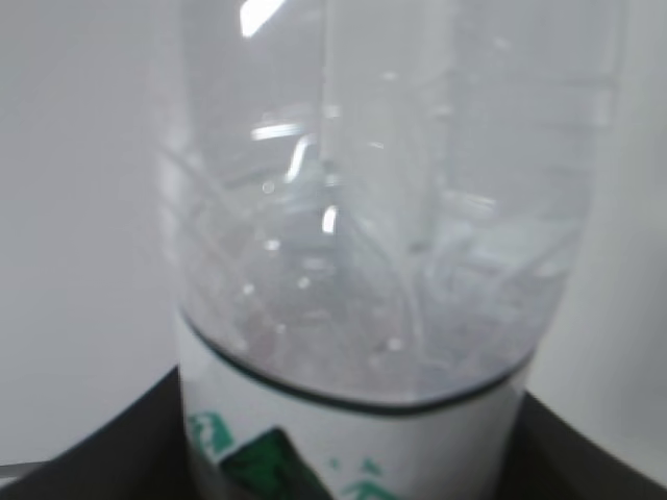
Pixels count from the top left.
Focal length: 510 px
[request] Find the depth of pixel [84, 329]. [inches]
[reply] Its depth is about 13.3 in.
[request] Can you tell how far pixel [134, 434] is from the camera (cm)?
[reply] Pixel [134, 434] sits about 8.0 cm away.
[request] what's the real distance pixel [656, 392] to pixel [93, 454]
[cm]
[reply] Estimated: 24.4 cm.
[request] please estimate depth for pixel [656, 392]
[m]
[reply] Close to 0.234 m.
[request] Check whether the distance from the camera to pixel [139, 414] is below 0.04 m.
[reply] nope
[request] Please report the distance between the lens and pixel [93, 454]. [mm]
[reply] It's 75 mm away.
